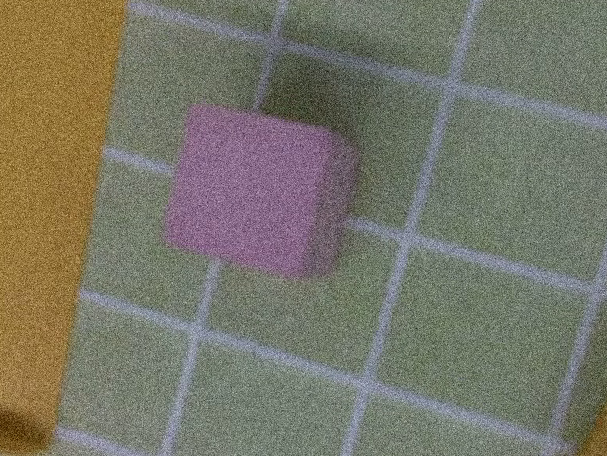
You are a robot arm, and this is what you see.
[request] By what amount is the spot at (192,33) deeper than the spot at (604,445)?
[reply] Depth difference is 3.9 cm.
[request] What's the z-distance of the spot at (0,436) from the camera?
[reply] I'd say 26.6 cm.
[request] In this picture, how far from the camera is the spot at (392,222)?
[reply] It's about 24.3 cm away.
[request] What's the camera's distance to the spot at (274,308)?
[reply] That's 24.9 cm.
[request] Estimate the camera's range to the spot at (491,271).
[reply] Depth: 23.7 cm.
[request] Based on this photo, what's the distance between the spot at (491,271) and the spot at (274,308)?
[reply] About 5.7 cm.
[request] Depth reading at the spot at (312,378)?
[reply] Approximately 24.6 cm.
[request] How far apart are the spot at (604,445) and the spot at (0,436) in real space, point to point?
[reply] Close to 16.2 cm.
